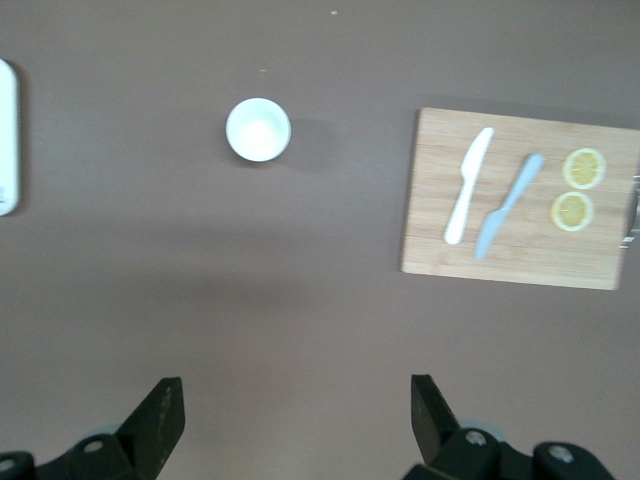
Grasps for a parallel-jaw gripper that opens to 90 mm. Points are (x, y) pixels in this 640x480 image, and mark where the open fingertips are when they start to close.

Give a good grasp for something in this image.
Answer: [[240, 158], [288, 114]]

